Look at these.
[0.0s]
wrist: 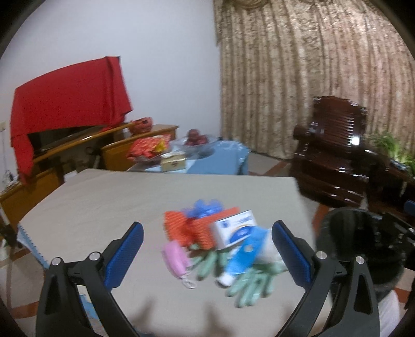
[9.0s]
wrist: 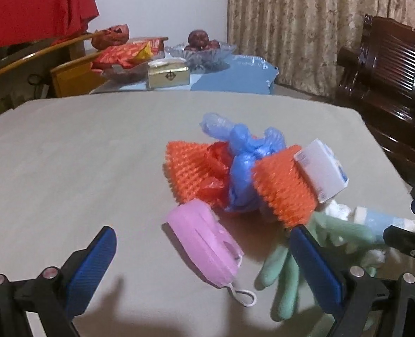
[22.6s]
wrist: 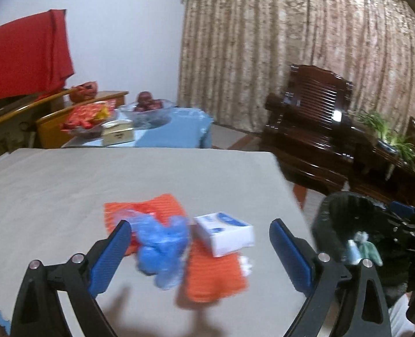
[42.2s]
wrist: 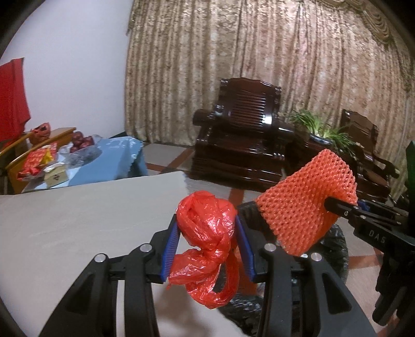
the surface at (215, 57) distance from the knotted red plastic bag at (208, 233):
2.083 metres
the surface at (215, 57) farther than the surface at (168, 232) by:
1.458 metres
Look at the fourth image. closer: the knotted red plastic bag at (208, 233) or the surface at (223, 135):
The knotted red plastic bag at (208, 233)
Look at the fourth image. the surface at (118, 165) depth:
0.623 metres
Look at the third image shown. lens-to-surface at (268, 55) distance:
1.680 metres
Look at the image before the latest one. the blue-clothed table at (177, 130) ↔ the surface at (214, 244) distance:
0.599 metres
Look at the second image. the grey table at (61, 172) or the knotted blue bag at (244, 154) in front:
The knotted blue bag
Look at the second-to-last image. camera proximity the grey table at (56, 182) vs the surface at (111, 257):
The surface at (111, 257)
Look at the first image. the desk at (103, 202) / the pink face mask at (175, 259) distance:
0.431 metres
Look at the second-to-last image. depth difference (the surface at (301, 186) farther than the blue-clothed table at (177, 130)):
0.553 metres
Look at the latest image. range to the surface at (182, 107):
2.015 metres
